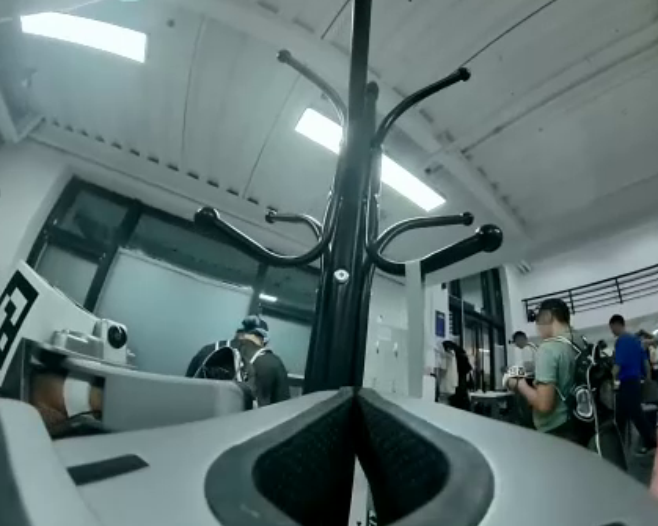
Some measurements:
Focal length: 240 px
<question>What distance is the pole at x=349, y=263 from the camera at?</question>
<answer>0.20 m.</answer>
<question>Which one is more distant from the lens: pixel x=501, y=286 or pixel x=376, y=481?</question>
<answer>Pixel x=501, y=286.</answer>
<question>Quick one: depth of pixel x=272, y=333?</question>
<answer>2.88 m.</answer>
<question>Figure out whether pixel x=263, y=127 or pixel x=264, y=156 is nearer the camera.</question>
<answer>Pixel x=263, y=127.</answer>
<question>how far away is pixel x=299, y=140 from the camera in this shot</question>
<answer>1.82 m.</answer>
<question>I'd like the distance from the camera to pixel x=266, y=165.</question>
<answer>2.14 m.</answer>
